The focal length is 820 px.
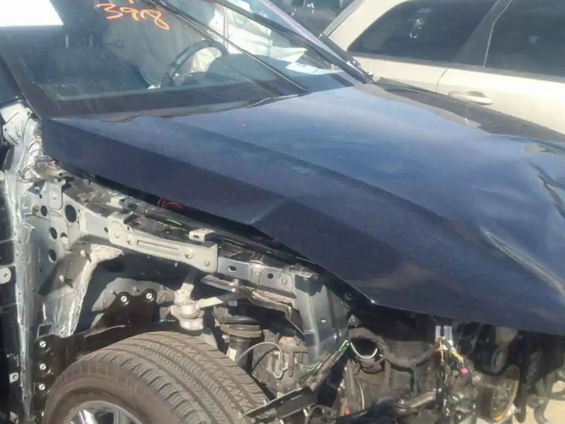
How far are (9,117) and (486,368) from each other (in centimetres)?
154

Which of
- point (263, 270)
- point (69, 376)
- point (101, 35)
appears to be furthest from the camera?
point (101, 35)

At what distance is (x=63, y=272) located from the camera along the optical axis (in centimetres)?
241

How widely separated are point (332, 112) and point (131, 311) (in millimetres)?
915

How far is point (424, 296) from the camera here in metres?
1.78

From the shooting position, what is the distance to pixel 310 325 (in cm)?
192

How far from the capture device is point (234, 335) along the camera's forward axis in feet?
7.46

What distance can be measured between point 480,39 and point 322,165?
344 cm

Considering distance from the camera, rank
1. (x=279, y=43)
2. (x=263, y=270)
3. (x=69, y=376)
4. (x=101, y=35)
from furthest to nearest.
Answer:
(x=279, y=43), (x=101, y=35), (x=69, y=376), (x=263, y=270)

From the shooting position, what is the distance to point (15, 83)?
2.47 meters

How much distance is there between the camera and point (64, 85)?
2584 millimetres

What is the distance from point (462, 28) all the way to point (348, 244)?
153 inches

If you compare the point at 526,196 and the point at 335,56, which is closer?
the point at 526,196

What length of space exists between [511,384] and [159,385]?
3.25 feet

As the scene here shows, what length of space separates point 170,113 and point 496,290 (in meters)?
1.20

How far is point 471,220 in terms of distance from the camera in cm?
201

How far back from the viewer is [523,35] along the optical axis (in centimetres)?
515

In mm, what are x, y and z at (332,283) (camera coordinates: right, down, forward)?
(116, 170, 1948)

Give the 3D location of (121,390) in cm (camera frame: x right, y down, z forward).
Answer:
(-43, 47, 213)

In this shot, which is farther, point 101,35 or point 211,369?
point 101,35

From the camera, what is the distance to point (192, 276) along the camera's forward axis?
225 cm

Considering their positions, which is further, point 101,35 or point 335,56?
point 335,56

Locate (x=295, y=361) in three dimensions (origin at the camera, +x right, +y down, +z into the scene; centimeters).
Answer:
(3, 40, 219)
